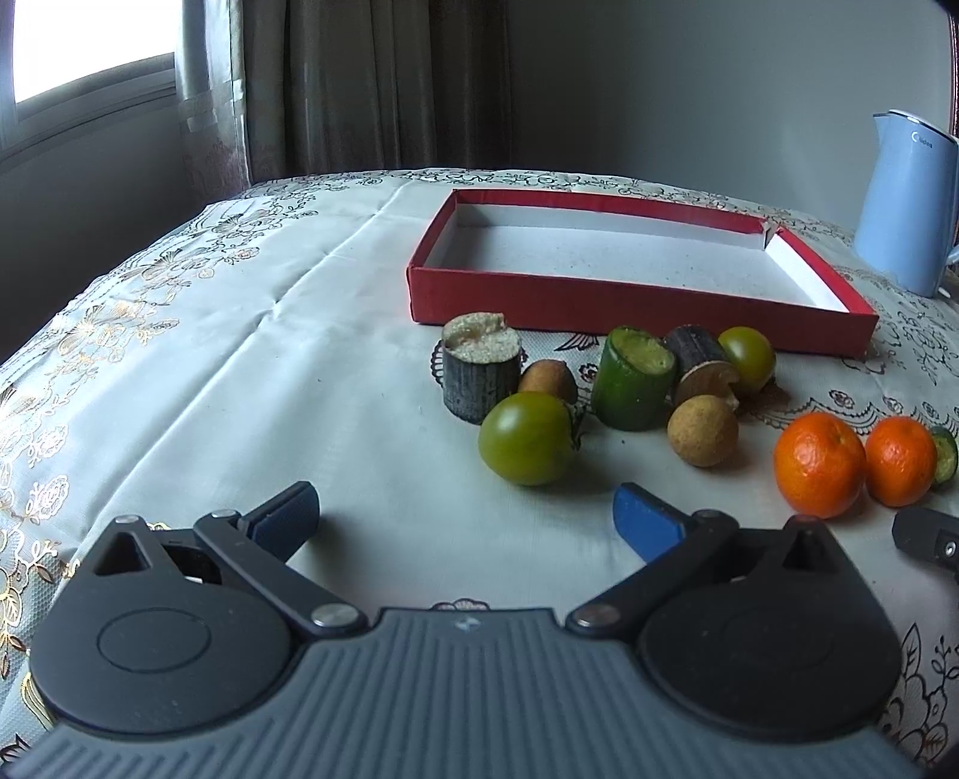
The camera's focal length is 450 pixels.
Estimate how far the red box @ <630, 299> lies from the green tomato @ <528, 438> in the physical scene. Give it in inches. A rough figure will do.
5 inches
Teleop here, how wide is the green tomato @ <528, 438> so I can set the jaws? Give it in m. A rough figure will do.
0.03 metres
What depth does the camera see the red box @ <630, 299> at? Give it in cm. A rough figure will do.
22 centimetres
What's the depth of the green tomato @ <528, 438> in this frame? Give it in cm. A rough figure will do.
15 centimetres
